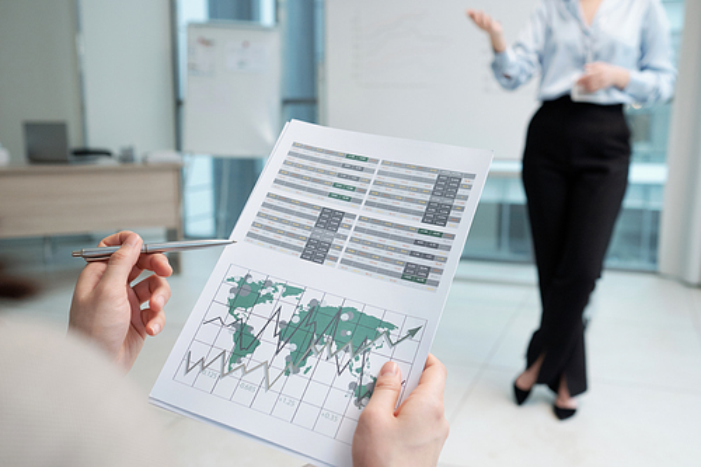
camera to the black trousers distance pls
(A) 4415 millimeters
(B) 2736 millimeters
(B)
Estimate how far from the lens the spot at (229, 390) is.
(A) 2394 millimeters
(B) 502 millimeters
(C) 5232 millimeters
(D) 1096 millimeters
(D)
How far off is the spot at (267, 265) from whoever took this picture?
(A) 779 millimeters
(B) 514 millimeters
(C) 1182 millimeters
(C)
